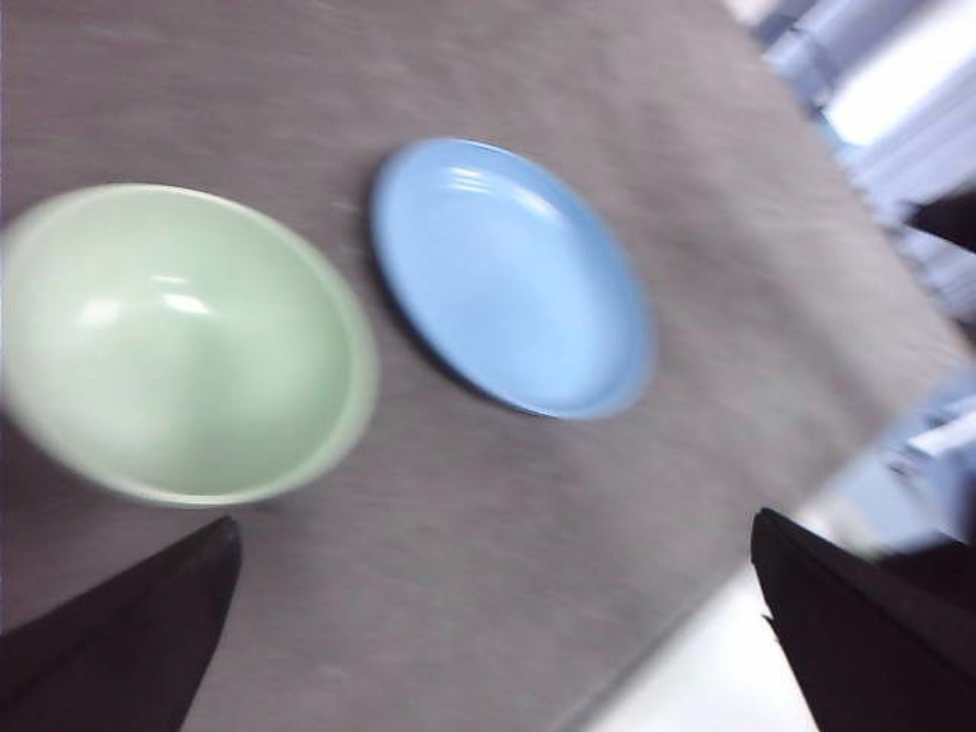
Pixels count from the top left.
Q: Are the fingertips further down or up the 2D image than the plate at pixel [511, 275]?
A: Down
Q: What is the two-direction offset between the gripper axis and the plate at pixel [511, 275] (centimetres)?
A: 0.7 centimetres to the right, 3.3 centimetres down
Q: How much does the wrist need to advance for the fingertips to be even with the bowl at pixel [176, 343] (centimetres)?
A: 19.3 centimetres
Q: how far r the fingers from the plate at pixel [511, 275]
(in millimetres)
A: 349 millimetres
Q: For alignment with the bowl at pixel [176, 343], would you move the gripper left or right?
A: Left
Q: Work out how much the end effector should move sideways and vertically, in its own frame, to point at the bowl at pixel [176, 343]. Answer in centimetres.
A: 14.7 centimetres to the left, 2.9 centimetres down
